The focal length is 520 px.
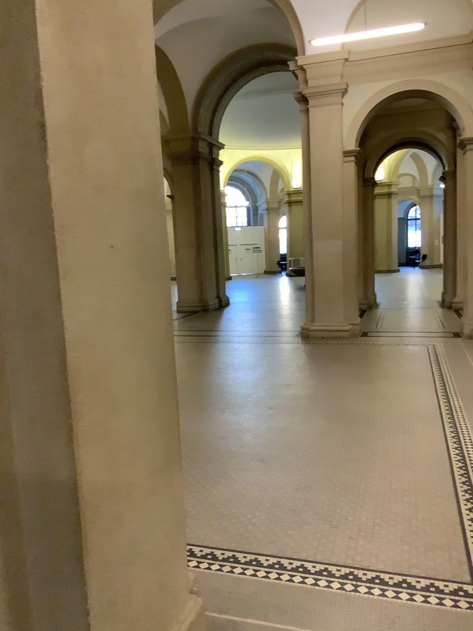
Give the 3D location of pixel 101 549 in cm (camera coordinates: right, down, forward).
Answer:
(-39, 70, 151)

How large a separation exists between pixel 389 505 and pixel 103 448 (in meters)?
2.28

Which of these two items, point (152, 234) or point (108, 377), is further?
point (152, 234)

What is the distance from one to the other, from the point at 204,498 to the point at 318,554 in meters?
0.92

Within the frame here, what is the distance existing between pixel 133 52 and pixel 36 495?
4.46 feet

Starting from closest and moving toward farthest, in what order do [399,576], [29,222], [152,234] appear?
[29,222] → [152,234] → [399,576]

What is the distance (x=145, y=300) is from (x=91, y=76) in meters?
0.70

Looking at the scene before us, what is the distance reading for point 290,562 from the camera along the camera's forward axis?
2.69 metres

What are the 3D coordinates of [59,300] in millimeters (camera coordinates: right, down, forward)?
(-453, -20, 1344)

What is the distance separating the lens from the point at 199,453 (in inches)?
164

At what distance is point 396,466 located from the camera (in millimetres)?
3740

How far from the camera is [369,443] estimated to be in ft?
13.7

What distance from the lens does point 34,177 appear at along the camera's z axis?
4.34ft

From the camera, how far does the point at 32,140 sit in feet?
4.31

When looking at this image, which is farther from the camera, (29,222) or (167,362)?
(167,362)

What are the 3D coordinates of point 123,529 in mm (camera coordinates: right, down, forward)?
(-343, 676, 1599)

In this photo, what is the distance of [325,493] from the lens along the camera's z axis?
3402mm

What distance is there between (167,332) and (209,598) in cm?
137

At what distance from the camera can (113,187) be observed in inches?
62.0

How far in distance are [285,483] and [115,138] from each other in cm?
271

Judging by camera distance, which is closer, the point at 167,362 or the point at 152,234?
the point at 152,234

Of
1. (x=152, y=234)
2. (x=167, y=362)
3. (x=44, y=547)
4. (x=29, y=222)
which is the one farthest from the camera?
(x=167, y=362)

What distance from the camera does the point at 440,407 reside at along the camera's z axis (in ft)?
16.1
